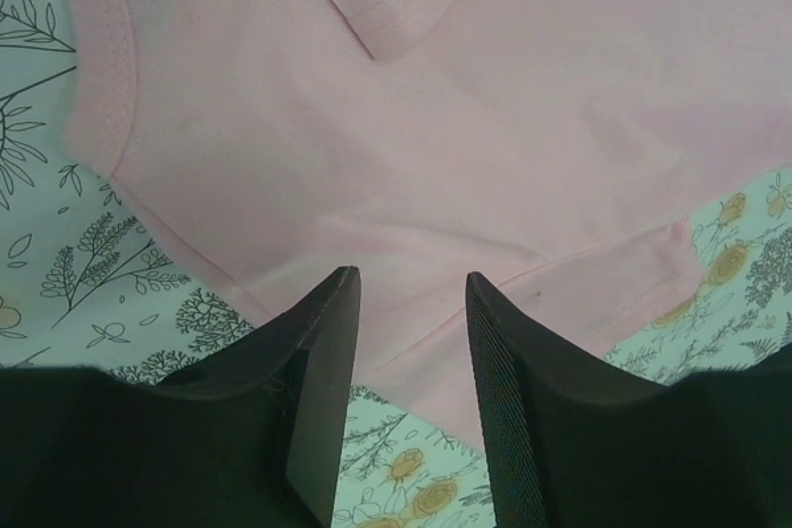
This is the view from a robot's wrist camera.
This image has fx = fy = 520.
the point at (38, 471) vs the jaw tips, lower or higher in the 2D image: lower
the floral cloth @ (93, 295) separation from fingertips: 10.3cm
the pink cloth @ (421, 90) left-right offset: 0.4cm right
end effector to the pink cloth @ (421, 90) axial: 6.7cm
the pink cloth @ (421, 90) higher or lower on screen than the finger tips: higher
